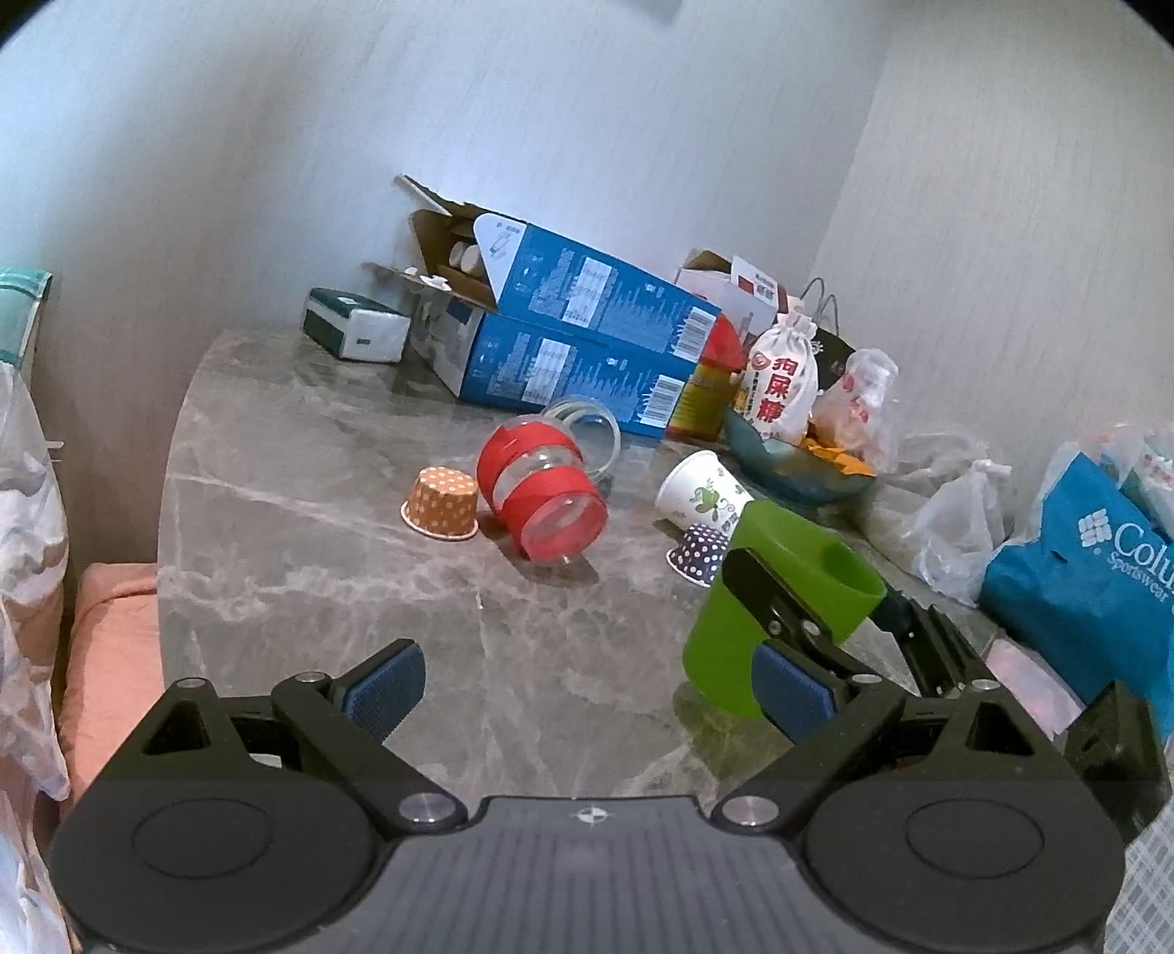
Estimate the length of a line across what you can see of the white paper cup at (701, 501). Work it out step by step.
Physical size: about 6.1 cm
Edge pixels: (683, 529), (725, 467)
Apparent size = sqrt((725 - 683)^2 + (529 - 467)^2) = 75 px
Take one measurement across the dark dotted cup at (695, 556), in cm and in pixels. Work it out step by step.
Physical size: about 4.2 cm
Edge pixels: (684, 576), (714, 528)
Apparent size = sqrt((714 - 684)^2 + (576 - 528)^2) = 57 px
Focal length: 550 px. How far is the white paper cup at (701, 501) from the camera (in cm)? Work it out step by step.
Depth = focal length * physical size / apparent size = 550 * 6.1 / 75 = 44.7 cm
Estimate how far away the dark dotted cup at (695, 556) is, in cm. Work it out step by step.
Depth = focal length * physical size / apparent size = 550 * 4.2 / 57 = 40.5 cm
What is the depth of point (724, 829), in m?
0.06
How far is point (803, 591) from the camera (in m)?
0.20
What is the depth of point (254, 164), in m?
0.50
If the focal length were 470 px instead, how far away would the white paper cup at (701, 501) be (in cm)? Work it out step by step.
Depth = focal length * physical size / apparent size = 470 * 6.1 / 75 = 38.2 cm
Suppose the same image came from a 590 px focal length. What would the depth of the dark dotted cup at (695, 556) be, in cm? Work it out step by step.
Depth = focal length * physical size / apparent size = 590 * 4.2 / 57 = 43.5 cm
